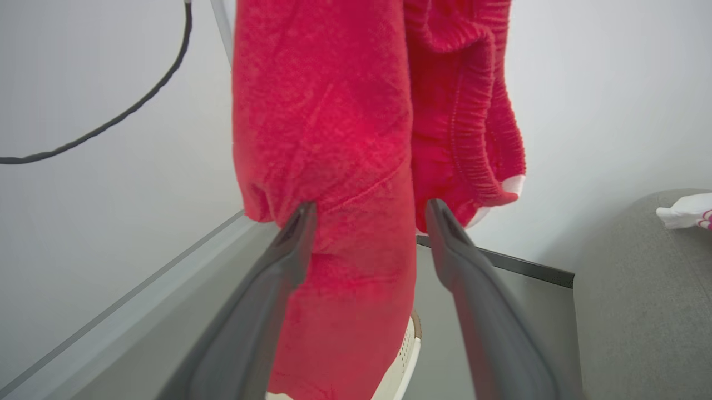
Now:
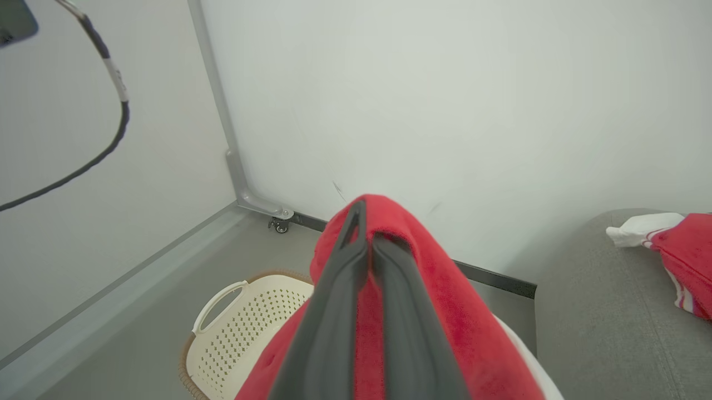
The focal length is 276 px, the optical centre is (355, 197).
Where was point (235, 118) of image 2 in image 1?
hidden
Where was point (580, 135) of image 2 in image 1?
[622, 113]
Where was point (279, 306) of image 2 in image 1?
hidden
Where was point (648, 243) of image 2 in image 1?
[705, 223]
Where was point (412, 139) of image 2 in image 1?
hidden
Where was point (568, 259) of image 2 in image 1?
[612, 244]
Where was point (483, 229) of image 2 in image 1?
[515, 216]
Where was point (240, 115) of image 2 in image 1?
hidden
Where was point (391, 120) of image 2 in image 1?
hidden
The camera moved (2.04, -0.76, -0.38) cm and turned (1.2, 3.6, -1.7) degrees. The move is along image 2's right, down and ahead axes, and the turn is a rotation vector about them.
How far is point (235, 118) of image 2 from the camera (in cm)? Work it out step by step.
Same point in image 1: hidden, so can't triangulate
Depth: about 76.4 cm
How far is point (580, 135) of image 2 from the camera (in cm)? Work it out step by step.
Same point in image 1: (622, 113)
Lens distortion: too large to triangulate
Depth: about 43.3 cm
